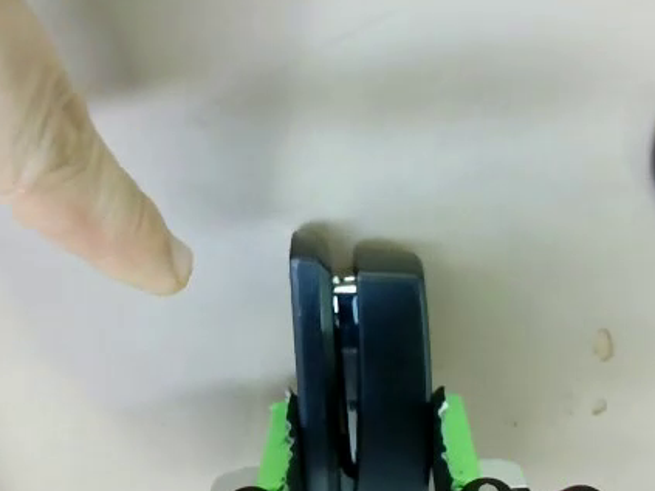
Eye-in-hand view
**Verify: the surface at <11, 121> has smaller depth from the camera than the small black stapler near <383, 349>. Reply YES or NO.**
YES.

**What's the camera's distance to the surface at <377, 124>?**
About 6.1 inches.

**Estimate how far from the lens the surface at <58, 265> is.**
About 6.7 inches.

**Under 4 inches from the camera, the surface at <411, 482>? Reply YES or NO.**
NO.

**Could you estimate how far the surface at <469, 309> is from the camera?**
About 6.5 inches.

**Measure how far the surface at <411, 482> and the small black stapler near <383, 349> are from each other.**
About 1.6 inches.

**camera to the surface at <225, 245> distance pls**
About 6.5 inches.

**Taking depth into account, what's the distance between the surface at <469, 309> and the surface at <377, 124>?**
About 2.4 inches.

